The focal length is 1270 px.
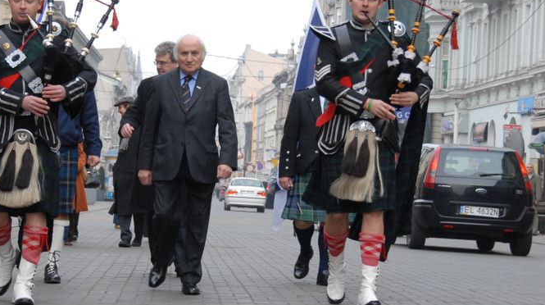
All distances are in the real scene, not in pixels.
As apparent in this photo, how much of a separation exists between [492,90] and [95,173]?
32849 mm

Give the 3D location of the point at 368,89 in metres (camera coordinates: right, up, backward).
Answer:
(0.66, 0.43, -8.81)

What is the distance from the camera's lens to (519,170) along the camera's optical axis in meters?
19.7

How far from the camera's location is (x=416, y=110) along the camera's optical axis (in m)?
8.91

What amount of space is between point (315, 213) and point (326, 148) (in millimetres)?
2123

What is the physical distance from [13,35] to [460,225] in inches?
463

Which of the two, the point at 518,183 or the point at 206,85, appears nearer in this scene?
the point at 206,85

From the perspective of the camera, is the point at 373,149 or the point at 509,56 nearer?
the point at 373,149

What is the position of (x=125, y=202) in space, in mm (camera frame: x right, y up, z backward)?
(-1682, -569, -14487)

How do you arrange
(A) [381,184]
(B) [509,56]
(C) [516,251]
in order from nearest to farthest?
(A) [381,184], (C) [516,251], (B) [509,56]

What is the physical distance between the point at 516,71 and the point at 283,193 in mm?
33954

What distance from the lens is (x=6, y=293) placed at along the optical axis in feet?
30.3

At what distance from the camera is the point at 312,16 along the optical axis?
14744 millimetres

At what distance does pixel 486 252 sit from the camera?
2043 centimetres

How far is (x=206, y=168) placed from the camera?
9.54 m

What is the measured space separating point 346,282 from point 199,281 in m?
2.05

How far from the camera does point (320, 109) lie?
11038mm

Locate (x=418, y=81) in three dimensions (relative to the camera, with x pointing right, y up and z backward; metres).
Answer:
(1.00, 0.49, -8.83)

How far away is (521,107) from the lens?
45.3 m

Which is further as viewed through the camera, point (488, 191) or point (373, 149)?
point (488, 191)

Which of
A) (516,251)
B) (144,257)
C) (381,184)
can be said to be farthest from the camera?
(516,251)

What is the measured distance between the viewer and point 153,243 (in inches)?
424

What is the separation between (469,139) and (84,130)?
4573 centimetres
